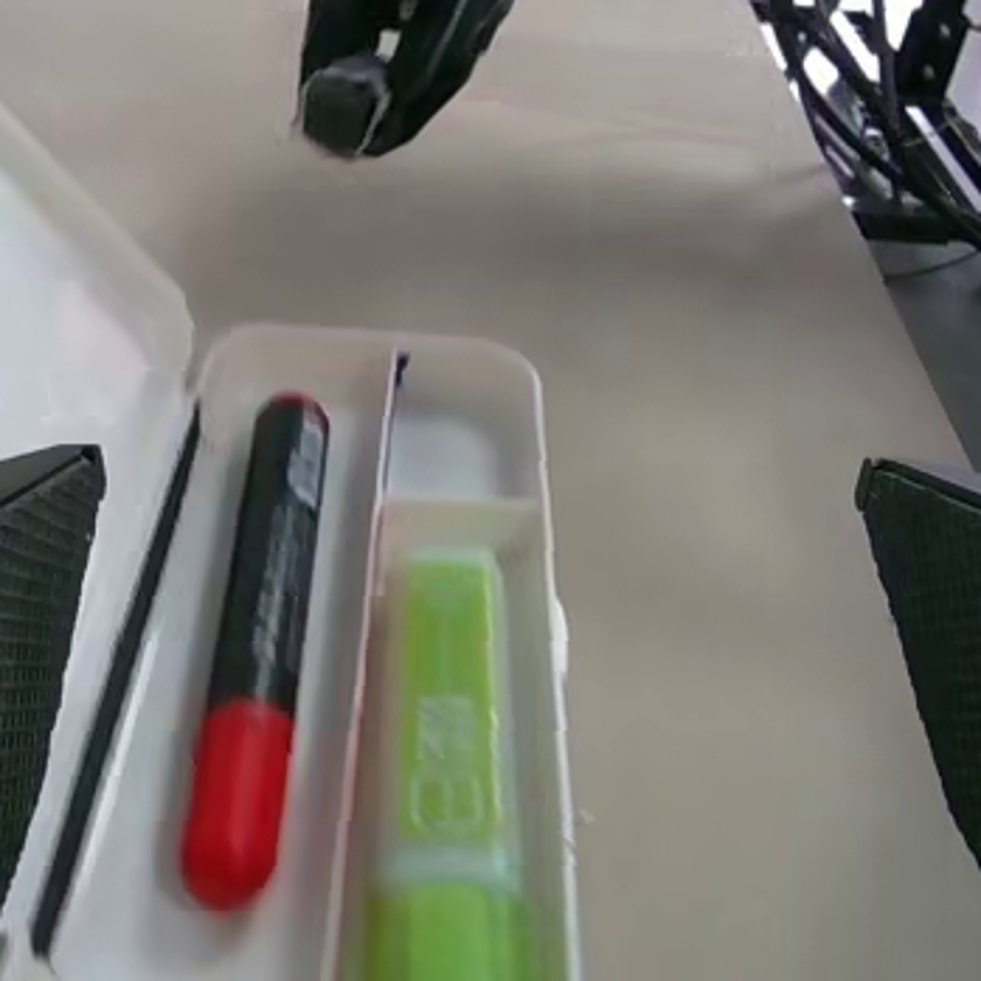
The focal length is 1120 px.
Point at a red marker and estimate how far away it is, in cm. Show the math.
Location: (257, 647)
Opposite edges: (214, 646), (301, 658)
Size in the image = √((301 - 214)² + (658 - 646)²) = 88 px
Actual size ≈ 1.7 cm
Depth = focal length × actual size / size in the image = 1120 × 1.7 / 88 = 21.6 cm
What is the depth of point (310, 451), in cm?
26.2
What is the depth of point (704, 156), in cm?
42.9
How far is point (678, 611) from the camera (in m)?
0.245
